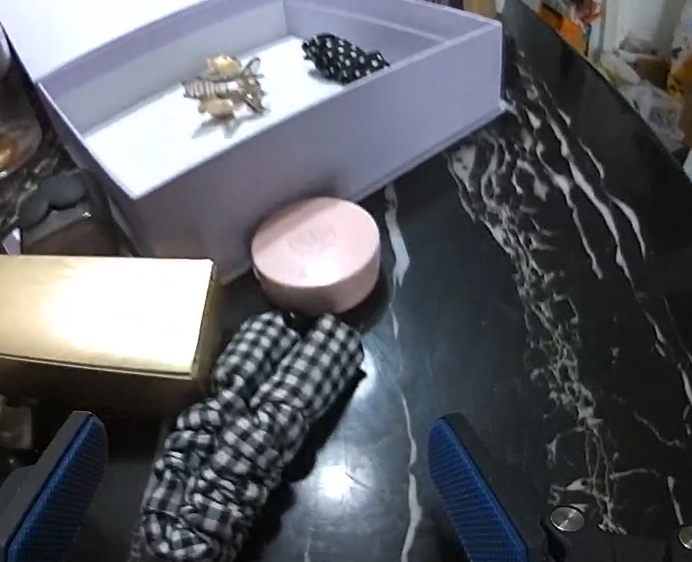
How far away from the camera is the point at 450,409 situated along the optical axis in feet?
0.52

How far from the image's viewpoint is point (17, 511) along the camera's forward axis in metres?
0.07

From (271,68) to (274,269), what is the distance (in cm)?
23.5

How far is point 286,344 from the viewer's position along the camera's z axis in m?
0.17

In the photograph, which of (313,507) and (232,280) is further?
(232,280)

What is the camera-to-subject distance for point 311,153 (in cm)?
19.8

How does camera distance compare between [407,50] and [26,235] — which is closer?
[26,235]

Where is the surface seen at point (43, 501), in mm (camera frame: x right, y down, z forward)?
(-55, 42, 71)

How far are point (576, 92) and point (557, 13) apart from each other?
173.4cm

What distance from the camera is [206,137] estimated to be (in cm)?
28.5

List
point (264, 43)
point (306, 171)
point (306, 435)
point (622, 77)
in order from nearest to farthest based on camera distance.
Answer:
1. point (306, 435)
2. point (306, 171)
3. point (264, 43)
4. point (622, 77)

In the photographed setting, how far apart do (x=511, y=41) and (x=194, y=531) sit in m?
0.41

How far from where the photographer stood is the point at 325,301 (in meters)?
0.18

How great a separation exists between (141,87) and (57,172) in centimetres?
9.5

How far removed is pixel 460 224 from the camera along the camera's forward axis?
0.22 metres

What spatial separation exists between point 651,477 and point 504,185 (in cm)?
15.2

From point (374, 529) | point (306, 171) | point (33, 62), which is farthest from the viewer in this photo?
point (33, 62)

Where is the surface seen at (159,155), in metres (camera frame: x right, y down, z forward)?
(-0.114, -0.079, 0.279)

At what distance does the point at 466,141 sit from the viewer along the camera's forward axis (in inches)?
10.28

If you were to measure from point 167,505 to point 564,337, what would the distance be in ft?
0.48

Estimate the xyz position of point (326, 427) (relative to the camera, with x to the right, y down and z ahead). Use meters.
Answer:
(-0.006, 0.049, 0.158)

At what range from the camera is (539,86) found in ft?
0.99

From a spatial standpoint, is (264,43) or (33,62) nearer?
(33,62)
